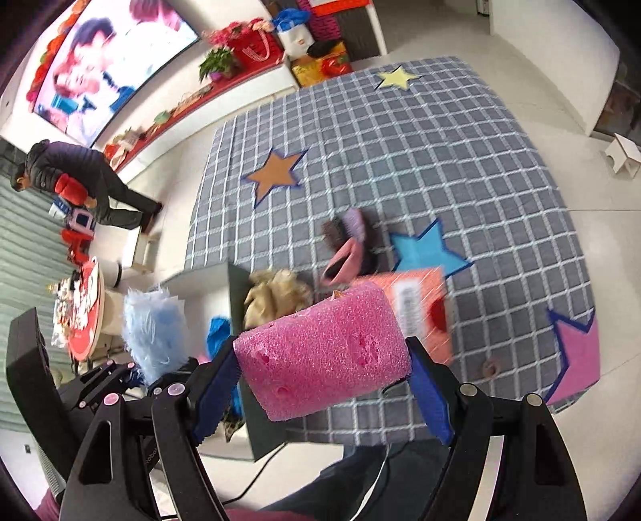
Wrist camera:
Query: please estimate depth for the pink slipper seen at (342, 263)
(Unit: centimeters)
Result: The depth is 31.7 centimeters.
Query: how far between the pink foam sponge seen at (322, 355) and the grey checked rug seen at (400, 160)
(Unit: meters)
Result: The distance is about 0.388 meters.
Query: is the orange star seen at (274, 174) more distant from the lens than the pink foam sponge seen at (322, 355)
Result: yes
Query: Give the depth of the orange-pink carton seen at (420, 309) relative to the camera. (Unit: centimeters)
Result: Around 17.8 centimeters.
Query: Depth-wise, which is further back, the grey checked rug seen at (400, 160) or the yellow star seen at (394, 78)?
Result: The yellow star is further.
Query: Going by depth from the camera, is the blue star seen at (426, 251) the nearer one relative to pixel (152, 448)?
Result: no
